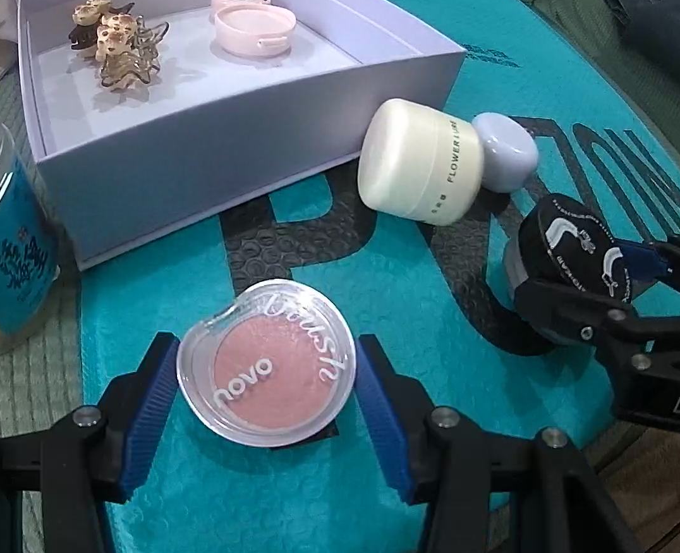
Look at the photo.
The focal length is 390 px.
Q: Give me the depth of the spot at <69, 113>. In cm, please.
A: 16.6 centimeters.
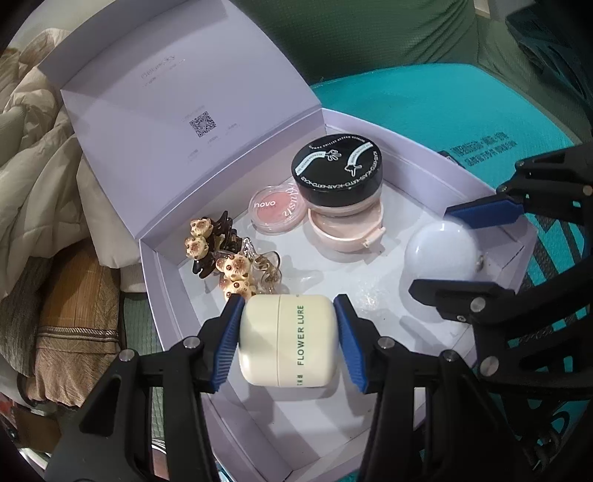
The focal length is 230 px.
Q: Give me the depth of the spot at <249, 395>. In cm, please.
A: 13.5 centimeters.
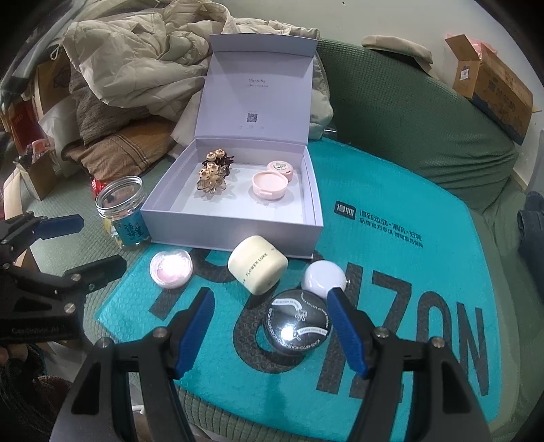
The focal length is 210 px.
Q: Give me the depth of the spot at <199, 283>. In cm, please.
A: 23.9 centimeters.
